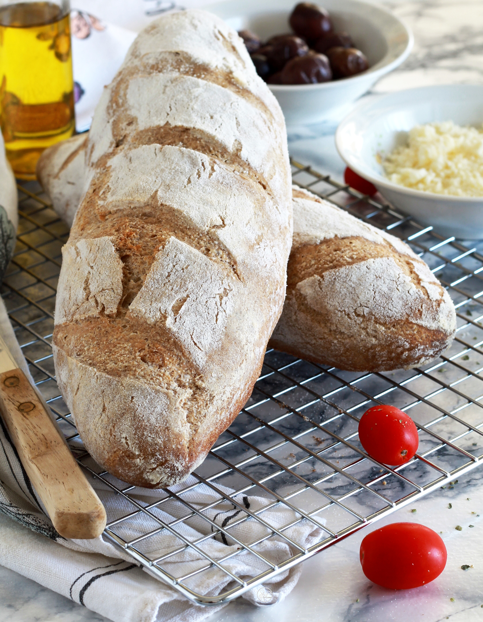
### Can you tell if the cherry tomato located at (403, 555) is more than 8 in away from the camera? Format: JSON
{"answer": true}

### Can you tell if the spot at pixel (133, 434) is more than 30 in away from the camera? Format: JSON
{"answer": false}

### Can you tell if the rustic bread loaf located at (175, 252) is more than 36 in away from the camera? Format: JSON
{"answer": false}

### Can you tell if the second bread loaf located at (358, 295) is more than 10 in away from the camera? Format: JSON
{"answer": true}

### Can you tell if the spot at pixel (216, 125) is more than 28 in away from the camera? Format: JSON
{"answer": false}

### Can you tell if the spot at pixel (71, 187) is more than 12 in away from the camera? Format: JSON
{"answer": true}

